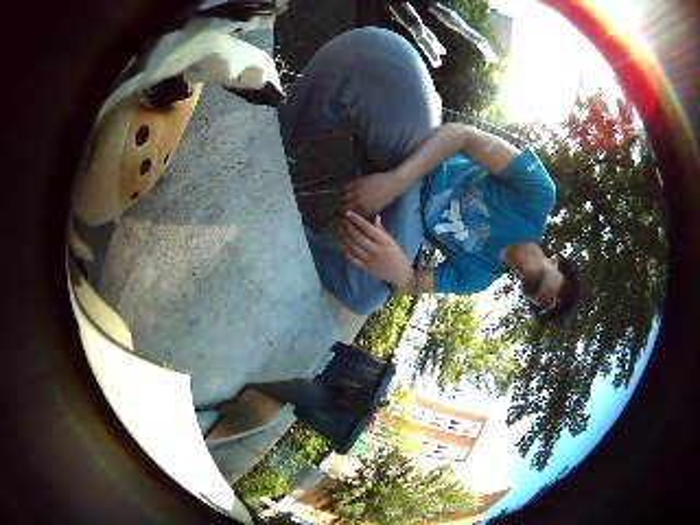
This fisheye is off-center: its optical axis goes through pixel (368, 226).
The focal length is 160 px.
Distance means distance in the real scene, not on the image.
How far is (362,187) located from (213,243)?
28.5cm

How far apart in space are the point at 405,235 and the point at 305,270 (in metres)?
0.311

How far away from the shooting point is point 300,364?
43.4 cm

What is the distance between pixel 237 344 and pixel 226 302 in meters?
0.089

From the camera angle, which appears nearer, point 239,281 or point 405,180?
point 239,281

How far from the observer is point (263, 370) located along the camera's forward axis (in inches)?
10.19

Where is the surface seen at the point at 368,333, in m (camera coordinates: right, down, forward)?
(0.121, 2.291, 3.819)

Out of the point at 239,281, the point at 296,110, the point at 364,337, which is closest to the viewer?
the point at 239,281

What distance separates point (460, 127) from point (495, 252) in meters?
0.387

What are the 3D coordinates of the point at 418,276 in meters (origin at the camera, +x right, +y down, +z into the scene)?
(0.193, 0.121, 0.554)

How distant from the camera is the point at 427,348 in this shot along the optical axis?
13.421ft

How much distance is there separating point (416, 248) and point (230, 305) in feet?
1.751

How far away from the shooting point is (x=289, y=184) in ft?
0.656

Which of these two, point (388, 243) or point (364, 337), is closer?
point (388, 243)

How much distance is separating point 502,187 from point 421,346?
5188 mm

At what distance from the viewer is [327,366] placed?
60.6 centimetres

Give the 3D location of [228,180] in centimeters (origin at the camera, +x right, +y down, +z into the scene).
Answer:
(-13.0, -6.0, 12.3)

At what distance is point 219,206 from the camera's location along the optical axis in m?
0.124

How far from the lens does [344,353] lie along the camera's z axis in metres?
0.656

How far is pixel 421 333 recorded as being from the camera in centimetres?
433.4

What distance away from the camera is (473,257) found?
49.0 cm

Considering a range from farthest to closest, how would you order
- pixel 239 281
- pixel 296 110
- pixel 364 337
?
pixel 364 337
pixel 296 110
pixel 239 281

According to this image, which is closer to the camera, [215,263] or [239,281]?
[215,263]
